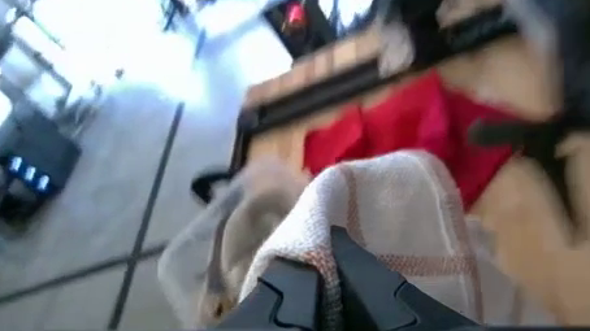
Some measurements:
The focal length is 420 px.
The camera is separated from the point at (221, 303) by 0.46 m.
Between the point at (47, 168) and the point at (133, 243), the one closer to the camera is the point at (133, 243).
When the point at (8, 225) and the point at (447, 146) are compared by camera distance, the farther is the point at (8, 225).
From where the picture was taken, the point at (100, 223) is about 2.69 m away.
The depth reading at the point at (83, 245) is 2.63 m.
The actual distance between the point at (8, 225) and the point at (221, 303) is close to 3.80 m.
